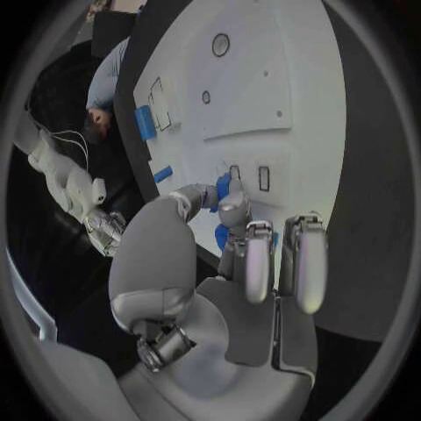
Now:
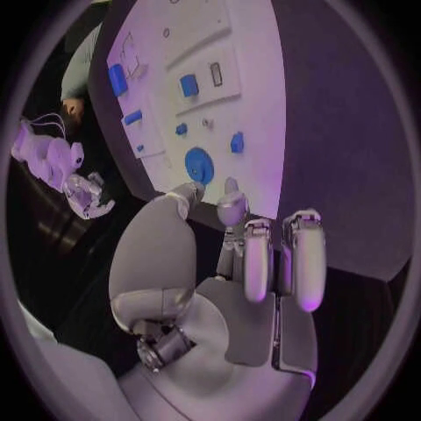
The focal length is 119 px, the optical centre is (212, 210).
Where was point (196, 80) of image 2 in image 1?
[238, 172]
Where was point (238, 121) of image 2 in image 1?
[276, 225]
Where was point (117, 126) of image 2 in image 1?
[144, 165]
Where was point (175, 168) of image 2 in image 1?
[203, 230]
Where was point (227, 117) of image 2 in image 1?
[266, 217]
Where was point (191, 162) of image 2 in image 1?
[222, 240]
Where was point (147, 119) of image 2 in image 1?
[178, 178]
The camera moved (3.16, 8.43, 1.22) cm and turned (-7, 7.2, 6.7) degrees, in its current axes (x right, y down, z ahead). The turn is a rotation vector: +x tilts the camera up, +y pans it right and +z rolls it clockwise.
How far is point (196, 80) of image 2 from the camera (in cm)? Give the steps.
In image 1: (238, 172)
Lens distortion: too large to triangulate
Depth by eye: about 12.3 cm
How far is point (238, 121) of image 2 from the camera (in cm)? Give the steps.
In image 1: (276, 225)
Lens distortion: too large to triangulate
Depth by eye: about 14.1 cm
